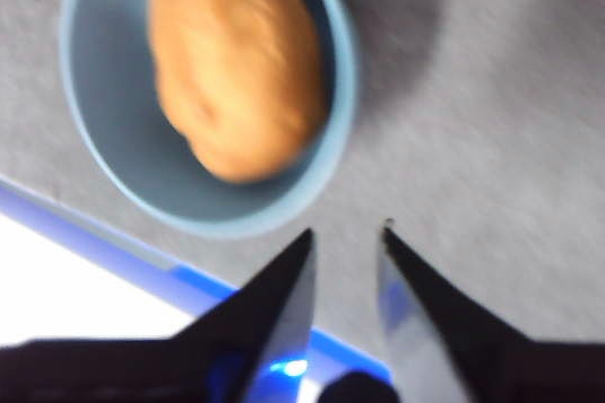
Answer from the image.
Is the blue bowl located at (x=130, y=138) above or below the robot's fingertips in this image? above
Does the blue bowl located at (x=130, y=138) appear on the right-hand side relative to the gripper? no
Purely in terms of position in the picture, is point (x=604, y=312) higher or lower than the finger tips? lower
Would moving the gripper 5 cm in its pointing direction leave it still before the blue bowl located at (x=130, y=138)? yes
